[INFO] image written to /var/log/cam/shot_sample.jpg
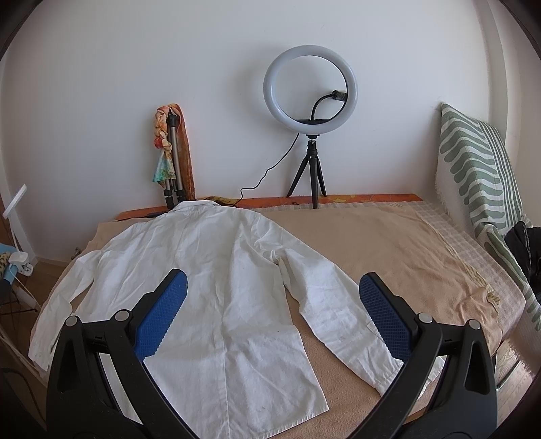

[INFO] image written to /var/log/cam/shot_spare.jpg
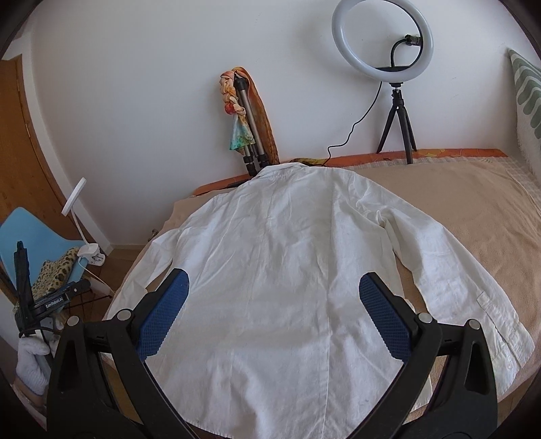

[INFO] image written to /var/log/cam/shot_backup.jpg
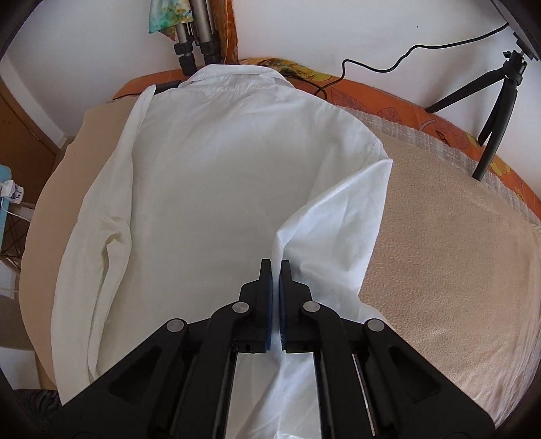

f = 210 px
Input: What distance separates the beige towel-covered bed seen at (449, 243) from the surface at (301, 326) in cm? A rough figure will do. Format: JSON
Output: {"result_cm": 19}
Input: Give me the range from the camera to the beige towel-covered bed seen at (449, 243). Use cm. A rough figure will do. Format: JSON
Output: {"result_cm": 15}
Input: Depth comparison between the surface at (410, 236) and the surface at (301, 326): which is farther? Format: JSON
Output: {"result": "surface at (410, 236)"}
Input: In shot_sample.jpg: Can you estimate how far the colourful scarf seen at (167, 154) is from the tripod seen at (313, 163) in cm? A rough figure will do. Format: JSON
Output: {"result_cm": 41}
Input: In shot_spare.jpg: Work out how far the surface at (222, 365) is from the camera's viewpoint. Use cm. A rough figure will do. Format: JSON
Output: {"result_cm": 20}
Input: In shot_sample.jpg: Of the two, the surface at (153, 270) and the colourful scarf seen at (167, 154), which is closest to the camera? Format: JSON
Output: {"result": "surface at (153, 270)"}
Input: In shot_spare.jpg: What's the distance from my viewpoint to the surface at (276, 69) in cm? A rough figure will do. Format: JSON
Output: {"result_cm": 45}
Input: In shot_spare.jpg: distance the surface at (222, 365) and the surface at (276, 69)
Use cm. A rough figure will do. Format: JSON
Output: {"result_cm": 62}
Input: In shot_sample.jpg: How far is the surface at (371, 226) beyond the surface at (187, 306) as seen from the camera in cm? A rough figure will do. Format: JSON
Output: {"result_cm": 20}
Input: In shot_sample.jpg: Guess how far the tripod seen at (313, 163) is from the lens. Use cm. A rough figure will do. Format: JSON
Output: {"result_cm": 58}
